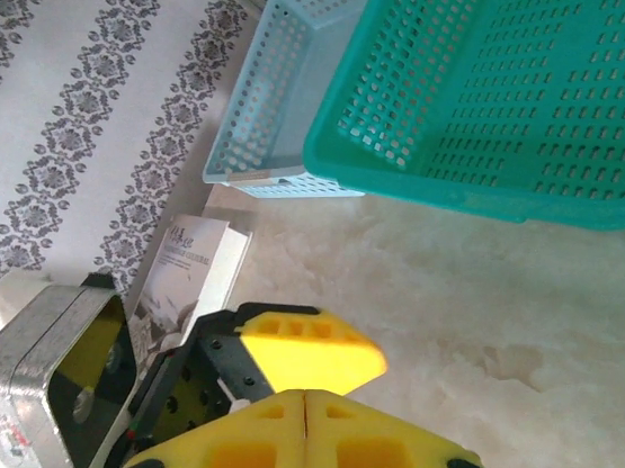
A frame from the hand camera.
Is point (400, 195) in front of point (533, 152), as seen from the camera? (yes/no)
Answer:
yes
